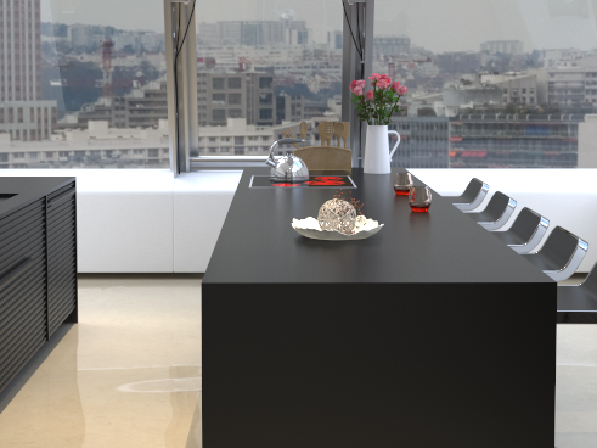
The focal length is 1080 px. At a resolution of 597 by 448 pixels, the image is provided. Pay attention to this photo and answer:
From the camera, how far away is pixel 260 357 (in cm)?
309

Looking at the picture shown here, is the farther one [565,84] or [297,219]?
[565,84]

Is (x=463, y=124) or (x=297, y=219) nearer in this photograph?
(x=297, y=219)

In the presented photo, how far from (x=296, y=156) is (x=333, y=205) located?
85.7 inches

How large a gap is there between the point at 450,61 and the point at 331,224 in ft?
13.6

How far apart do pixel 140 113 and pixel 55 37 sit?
0.82 meters

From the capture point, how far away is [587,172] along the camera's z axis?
7.89 metres

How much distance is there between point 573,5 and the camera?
7575mm

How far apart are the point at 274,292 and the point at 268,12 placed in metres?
4.81

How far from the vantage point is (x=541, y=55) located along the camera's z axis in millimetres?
7727

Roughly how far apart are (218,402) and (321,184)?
2765mm

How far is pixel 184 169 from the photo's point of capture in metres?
8.02

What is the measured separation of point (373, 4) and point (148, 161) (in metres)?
2.03

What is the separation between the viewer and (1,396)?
4900 mm

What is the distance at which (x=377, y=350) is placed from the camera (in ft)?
10.1

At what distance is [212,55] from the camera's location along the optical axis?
25.2 ft

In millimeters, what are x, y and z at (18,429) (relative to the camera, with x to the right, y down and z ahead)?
(-1142, 833, 4457)

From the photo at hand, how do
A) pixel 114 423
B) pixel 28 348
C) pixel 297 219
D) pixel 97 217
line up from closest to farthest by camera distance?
pixel 297 219
pixel 114 423
pixel 28 348
pixel 97 217

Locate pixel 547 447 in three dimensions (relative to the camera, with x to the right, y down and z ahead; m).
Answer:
(0.71, 0.63, 3.14)

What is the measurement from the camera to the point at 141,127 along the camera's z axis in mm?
7907

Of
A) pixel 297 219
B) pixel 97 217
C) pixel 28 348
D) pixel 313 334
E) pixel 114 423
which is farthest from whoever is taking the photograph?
pixel 97 217

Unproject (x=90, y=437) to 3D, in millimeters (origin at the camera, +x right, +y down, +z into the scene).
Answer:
(-829, 847, 4358)

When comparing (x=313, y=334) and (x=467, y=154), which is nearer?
(x=313, y=334)
